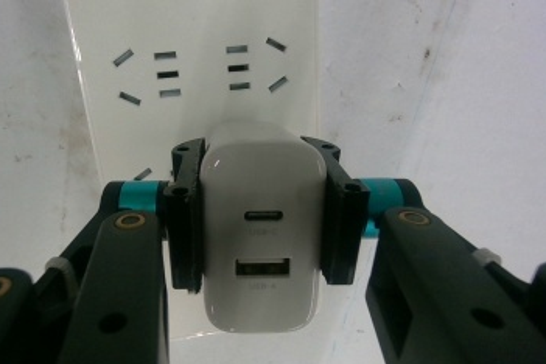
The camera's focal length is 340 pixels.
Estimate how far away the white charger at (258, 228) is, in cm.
9.0
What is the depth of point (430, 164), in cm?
17.5
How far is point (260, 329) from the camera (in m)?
0.098
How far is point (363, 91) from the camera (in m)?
0.160
